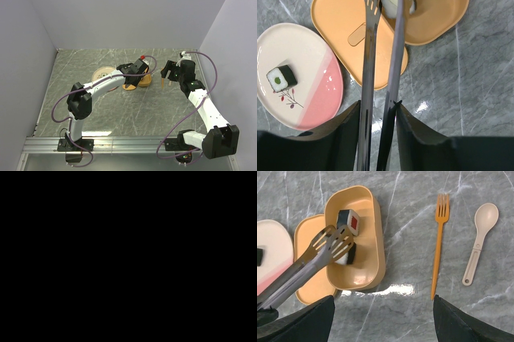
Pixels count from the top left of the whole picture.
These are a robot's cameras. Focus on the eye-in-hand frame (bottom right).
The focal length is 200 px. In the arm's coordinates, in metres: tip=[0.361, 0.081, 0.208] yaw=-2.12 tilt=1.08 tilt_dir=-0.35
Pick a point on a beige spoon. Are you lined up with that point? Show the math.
Beige spoon: pixel (479, 239)
Going straight down, the gripper lands at: (428, 306)
Error right in the image ≈ 0.084 m
Error up in the image ≈ 0.103 m
Image right, in the arm's axes = (cos(yaw), sin(yaw)) = (cos(-2.12), sin(-2.12)) = (-0.522, -0.853)
Image up, in the arm's axes = (-sin(yaw), cos(yaw)) = (0.853, -0.522)
Move = error right · image right + error up · image up = 0.084 · (-0.522, -0.853) + 0.103 · (0.853, -0.522) = (0.044, -0.125) m
Target = tip + move = (0.361, 0.081) + (0.044, -0.125) = (0.405, -0.044) m
Distance to move = √(0.044² + (-0.125)²) = 0.133 m
Lined up (within 0.02 m)? 0.133 ≥ 0.02, so no
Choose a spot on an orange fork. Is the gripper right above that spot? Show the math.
Orange fork: pixel (439, 244)
Going straight down, the gripper lands at: (428, 306)
Error right in the image ≈ 0.022 m
Error up in the image ≈ 0.102 m
Image right, in the arm's axes = (cos(yaw), sin(yaw)) = (cos(-2.12), sin(-2.12)) = (-0.522, -0.853)
Image up, in the arm's axes = (-sin(yaw), cos(yaw)) = (0.853, -0.522)
Move = error right · image right + error up · image up = 0.022 · (-0.522, -0.853) + 0.102 · (0.853, -0.522) = (0.076, -0.072) m
Target = tip + move = (0.361, 0.081) + (0.076, -0.072) = (0.437, 0.009) m
Distance to move = √(0.076² + (-0.072)²) = 0.105 m
Lined up (within 0.02 m)? 0.105 ≥ 0.02, so no
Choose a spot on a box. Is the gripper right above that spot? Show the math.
Box: pixel (368, 257)
Going straight down, the gripper lands at: (428, 306)
Error right in the image ≈ -0.109 m
Error up in the image ≈ 0.090 m
Image right, in the arm's axes = (cos(yaw), sin(yaw)) = (cos(-2.12), sin(-2.12)) = (-0.522, -0.853)
Image up, in the arm's axes = (-sin(yaw), cos(yaw)) = (0.853, -0.522)
Move = error right · image right + error up · image up = -0.109 · (-0.522, -0.853) + 0.090 · (0.853, -0.522) = (0.134, 0.046) m
Target = tip + move = (0.361, 0.081) + (0.134, 0.046) = (0.495, 0.127) m
Distance to move = √(0.134² + 0.046²) = 0.142 m
Lined up (within 0.02 m)? 0.142 ≥ 0.02, so no
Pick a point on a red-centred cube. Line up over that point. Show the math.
Red-centred cube: pixel (349, 220)
Going straight down, the gripper lands at: (428, 306)
Error right in the image ≈ -0.125 m
Error up in the image ≈ 0.149 m
Image right, in the arm's axes = (cos(yaw), sin(yaw)) = (cos(-2.12), sin(-2.12)) = (-0.522, -0.853)
Image up, in the arm's axes = (-sin(yaw), cos(yaw)) = (0.853, -0.522)
Move = error right · image right + error up · image up = -0.125 · (-0.522, -0.853) + 0.149 · (0.853, -0.522) = (0.192, 0.029) m
Target = tip + move = (0.361, 0.081) + (0.192, 0.029) = (0.553, 0.110) m
Distance to move = √(0.192² + 0.029²) = 0.194 m
Lined up to begin with (within 0.02 m)? 0.194 ≥ 0.02, so no
